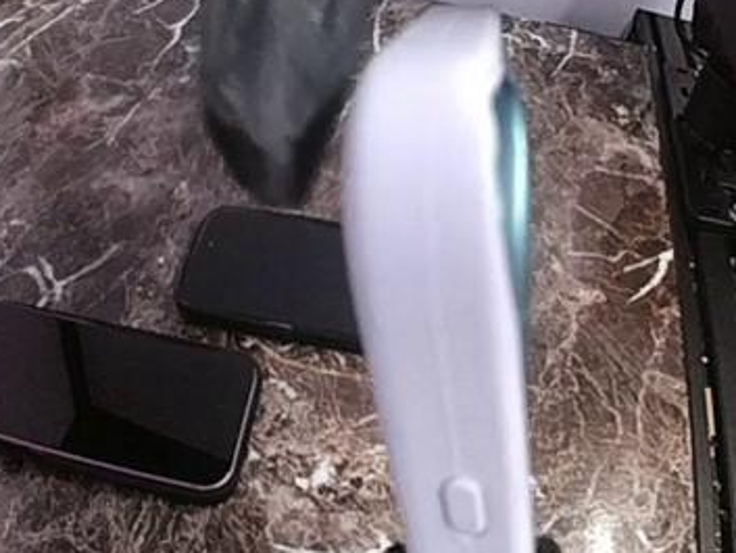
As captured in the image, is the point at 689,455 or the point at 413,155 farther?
the point at 689,455

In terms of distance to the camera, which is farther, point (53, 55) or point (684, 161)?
point (53, 55)

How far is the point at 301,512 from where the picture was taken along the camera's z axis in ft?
0.949

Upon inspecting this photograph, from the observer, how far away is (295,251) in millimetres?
369

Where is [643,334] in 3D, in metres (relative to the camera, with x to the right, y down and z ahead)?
(0.146, 0.033, 0.363)

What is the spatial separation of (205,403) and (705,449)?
234mm

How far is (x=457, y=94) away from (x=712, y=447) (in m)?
0.333

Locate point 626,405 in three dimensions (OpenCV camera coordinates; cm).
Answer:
(12.5, 6.6, 33.3)

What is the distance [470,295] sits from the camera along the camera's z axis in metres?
0.050

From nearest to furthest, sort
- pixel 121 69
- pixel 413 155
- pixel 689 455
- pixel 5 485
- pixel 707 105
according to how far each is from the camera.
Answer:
1. pixel 413 155
2. pixel 5 485
3. pixel 689 455
4. pixel 707 105
5. pixel 121 69

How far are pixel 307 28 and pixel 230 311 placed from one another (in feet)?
0.950

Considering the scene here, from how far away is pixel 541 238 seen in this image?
407mm

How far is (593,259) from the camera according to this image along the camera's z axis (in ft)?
1.308

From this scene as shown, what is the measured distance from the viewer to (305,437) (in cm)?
31.3

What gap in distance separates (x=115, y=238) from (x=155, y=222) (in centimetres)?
2.5

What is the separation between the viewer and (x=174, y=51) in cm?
51.0

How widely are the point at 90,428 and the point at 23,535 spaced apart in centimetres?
5.6

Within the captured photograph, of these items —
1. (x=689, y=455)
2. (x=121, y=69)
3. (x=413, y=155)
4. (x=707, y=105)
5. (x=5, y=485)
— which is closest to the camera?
(x=413, y=155)

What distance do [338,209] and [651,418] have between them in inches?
8.04

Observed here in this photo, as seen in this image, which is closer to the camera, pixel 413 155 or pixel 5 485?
pixel 413 155

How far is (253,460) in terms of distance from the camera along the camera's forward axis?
30.3cm

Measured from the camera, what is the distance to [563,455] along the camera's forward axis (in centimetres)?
31.3

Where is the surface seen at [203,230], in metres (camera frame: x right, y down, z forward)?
(-0.088, -0.023, 0.374)
